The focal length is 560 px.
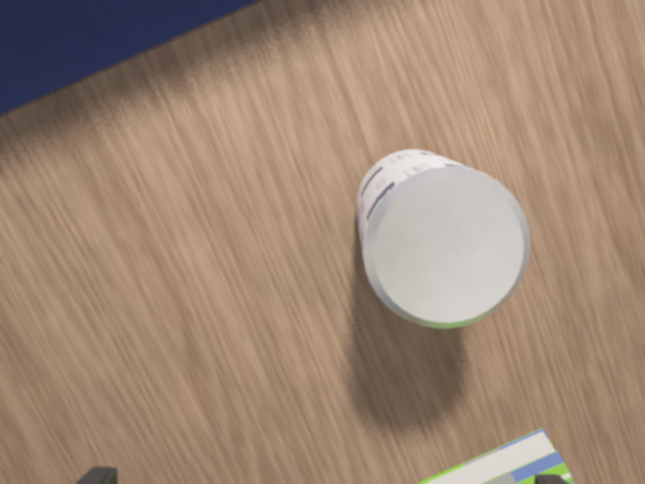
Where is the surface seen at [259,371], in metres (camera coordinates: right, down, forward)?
(-0.041, 0.085, 0.363)

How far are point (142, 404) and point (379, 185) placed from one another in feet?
0.76

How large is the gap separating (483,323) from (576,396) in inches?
3.16

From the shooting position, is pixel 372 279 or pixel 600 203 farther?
pixel 600 203

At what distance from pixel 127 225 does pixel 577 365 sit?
29.8 centimetres

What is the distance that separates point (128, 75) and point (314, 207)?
0.438 feet

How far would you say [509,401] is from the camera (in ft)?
1.19

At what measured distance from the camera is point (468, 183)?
0.21m

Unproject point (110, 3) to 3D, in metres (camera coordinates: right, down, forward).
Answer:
(-0.191, -0.214, 0.499)

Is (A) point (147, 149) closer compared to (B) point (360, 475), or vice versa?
(A) point (147, 149)

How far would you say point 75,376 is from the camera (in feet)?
1.21

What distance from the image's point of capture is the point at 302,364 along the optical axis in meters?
0.36

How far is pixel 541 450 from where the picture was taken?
349 millimetres

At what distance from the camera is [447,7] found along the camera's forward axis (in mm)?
311

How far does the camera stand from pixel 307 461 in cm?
37.6

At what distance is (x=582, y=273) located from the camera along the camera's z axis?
0.34m

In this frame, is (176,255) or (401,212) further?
(176,255)

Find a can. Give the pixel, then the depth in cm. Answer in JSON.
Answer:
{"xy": [439, 239], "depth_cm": 21.6}
